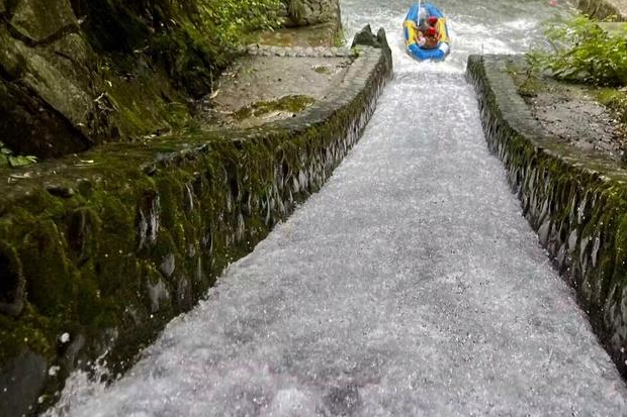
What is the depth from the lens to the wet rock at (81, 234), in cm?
229.9
